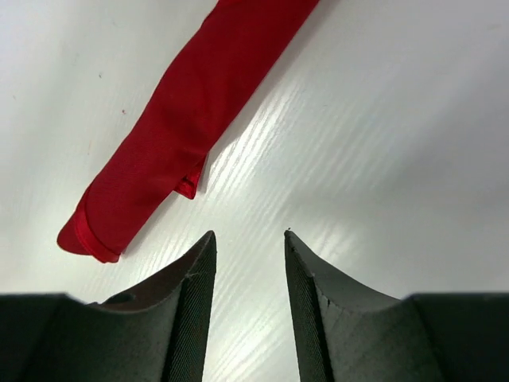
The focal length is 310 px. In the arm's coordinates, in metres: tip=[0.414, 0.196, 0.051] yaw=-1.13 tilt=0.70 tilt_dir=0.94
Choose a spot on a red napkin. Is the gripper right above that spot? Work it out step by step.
Red napkin: pixel (212, 77)
Going straight down, the gripper lands at: (273, 210)
Offset right in the picture ≈ -0.023 m
Offset up in the picture ≈ 0.072 m
Picture right, in the arm's axes = (cos(yaw), sin(yaw)) = (cos(-1.13), sin(-1.13)) = (0.427, -0.904)
Picture up, in the arm's axes = (-sin(yaw), cos(yaw)) = (0.904, 0.427)
Move = offset right · picture right + offset up · picture up = -0.023 · (0.427, -0.904) + 0.072 · (0.904, 0.427) = (0.055, 0.052) m
Goal = tip + move = (0.414, 0.196) + (0.055, 0.052) = (0.469, 0.248) m
Length of the move = √(0.055² + 0.052²) = 0.076 m
Lined up (within 0.02 m)? 0.076 ≥ 0.02, so no
